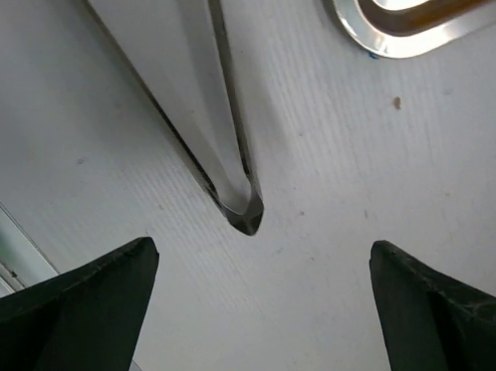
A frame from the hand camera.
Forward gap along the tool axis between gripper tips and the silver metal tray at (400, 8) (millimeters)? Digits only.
110

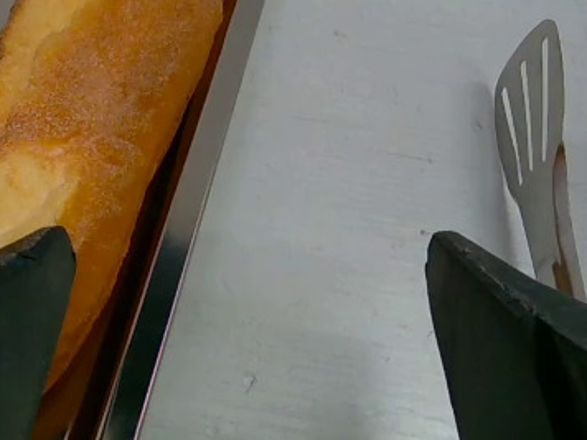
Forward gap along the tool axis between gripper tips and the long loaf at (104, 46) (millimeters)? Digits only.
66

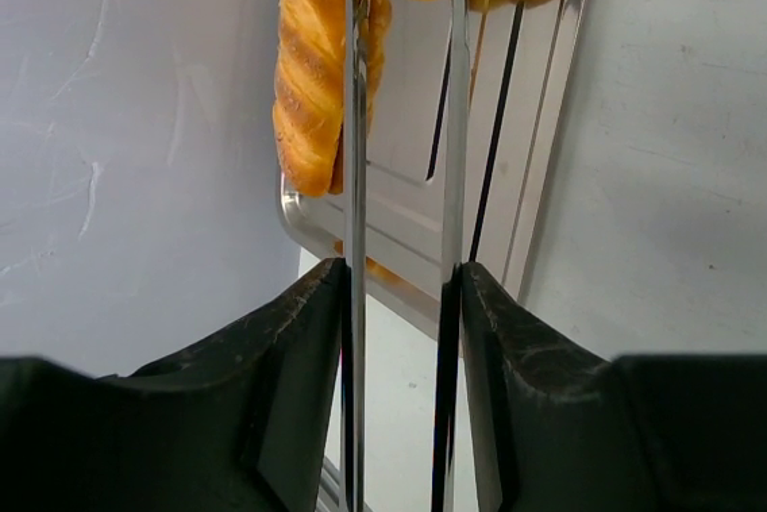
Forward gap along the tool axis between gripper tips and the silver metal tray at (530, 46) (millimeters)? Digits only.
153

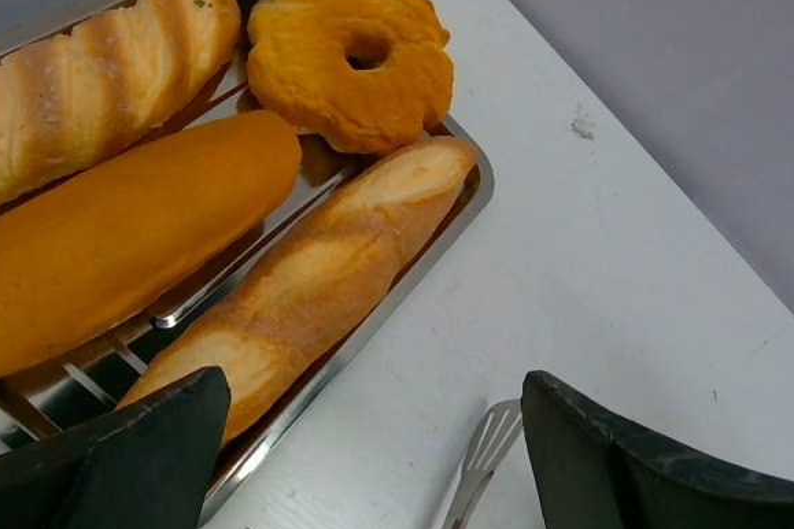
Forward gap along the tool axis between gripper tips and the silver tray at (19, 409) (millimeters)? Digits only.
44

